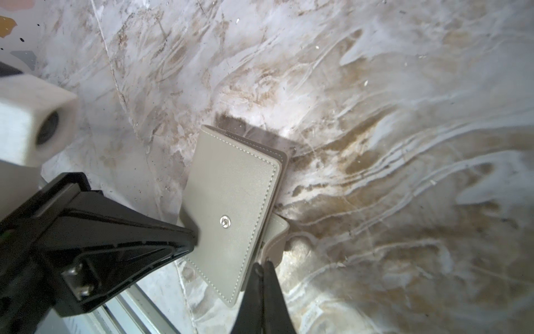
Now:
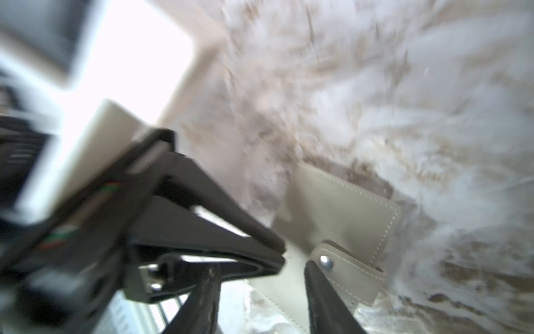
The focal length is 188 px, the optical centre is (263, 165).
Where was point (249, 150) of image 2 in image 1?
[149, 149]
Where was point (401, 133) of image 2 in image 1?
[237, 75]
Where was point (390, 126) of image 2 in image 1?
[229, 74]
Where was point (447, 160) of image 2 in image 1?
[269, 79]
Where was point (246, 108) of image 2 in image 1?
[139, 116]
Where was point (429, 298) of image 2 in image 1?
[292, 195]
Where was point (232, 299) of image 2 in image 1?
[171, 287]
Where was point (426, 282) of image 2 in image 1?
[287, 183]
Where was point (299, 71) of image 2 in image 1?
[164, 66]
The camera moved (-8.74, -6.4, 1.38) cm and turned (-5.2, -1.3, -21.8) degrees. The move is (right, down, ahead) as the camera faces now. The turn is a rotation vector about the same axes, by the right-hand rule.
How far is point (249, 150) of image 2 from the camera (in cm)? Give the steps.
In image 1: (149, 149)
Lens distortion: small
With the camera's turn undone = (149, 149) rotated by (5.2, 1.3, 21.8) degrees = (170, 91)
Parallax in x = 170 − 249 = -79 px
Pixels from centre = 170 − 263 = -93 px
Depth = (focal length × move right − pixels from centre × move ahead) / parallax = (188 × (-8.74) − (-93) × 1.38) / (-79) = (-1643.12 − (-128.34)) / (-79) = -1514.78 / (-79) = 19.2 cm
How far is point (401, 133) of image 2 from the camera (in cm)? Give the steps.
In image 1: (237, 75)
Lens distortion: small, but non-square pixels can throw off triangulation
Estimated depth ≈ 13.4 cm
